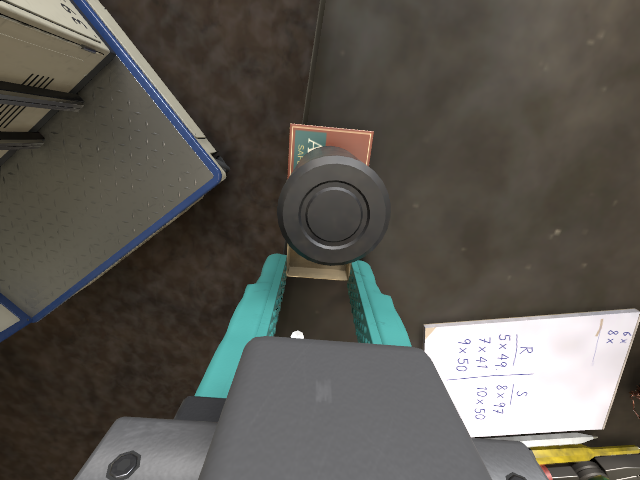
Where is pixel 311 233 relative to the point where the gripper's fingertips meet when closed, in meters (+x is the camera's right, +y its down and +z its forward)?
(-0.001, -0.020, -0.078)

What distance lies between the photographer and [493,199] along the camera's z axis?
158 millimetres

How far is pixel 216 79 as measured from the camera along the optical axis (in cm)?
80.3

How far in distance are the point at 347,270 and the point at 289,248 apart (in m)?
0.04

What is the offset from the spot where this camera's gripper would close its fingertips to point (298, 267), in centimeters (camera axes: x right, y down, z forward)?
(-1.1, -0.2, 0.1)

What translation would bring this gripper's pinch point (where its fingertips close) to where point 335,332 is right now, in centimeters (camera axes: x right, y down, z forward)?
(1.1, 4.2, 1.9)

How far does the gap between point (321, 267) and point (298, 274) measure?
0.62 inches

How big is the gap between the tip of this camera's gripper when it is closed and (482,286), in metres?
0.10

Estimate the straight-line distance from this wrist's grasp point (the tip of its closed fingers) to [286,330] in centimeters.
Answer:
4.9

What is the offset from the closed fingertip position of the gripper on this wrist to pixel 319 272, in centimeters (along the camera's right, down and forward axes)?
(0.1, 0.1, -0.2)

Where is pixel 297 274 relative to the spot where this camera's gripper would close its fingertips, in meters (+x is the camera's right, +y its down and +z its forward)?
(-0.011, 0.001, -0.007)

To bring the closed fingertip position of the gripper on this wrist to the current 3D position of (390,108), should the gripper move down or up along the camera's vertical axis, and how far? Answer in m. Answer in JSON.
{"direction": "up", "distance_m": 0.083}

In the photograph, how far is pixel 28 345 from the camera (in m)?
1.10

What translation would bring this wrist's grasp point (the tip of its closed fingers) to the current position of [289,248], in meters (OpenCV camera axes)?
(-0.015, -0.013, -0.009)

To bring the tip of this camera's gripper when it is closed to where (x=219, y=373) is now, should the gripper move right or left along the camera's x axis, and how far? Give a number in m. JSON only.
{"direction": "left", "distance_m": 0.026}

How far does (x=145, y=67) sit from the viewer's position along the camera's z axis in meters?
0.70

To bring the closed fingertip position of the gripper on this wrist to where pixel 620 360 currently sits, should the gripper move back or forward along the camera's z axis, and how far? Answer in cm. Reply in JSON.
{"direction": "forward", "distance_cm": 2.2}

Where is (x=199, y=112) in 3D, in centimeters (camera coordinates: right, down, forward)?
(-34.5, -36.5, 83.0)

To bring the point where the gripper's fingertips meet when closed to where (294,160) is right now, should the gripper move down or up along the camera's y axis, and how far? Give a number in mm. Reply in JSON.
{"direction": "up", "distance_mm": 55}
